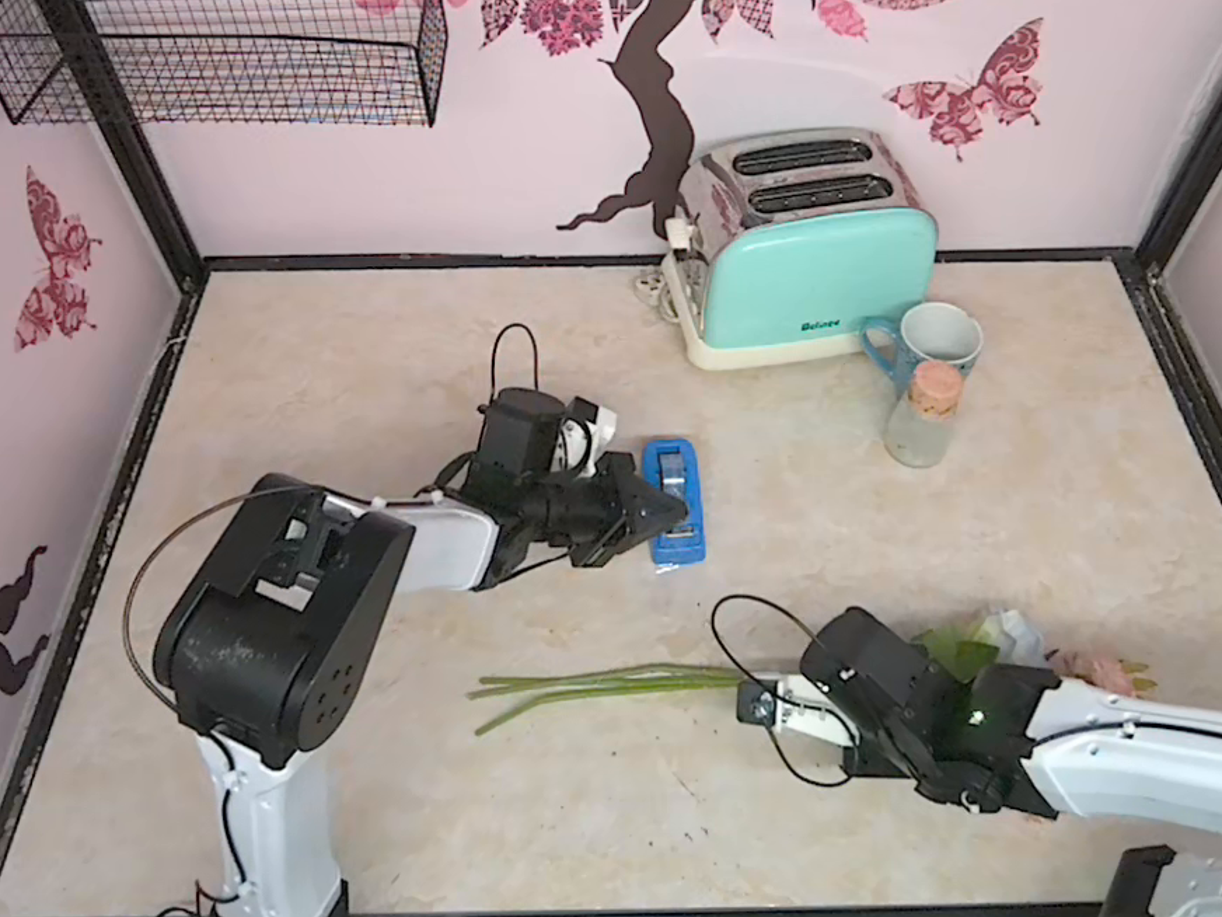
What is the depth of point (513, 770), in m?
0.862
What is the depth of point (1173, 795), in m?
0.532
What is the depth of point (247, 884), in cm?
60.3
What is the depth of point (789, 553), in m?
0.988
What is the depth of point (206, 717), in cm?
54.9
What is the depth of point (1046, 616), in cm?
94.4
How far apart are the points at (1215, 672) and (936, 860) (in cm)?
32.0
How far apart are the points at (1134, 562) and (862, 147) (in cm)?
49.8
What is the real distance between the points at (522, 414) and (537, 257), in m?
0.507
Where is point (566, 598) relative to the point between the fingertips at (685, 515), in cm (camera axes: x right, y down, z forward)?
-11.2, 8.1, 1.9
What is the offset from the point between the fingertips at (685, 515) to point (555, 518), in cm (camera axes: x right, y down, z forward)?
-11.4, -1.2, -9.4
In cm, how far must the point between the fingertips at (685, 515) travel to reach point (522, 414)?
22.5
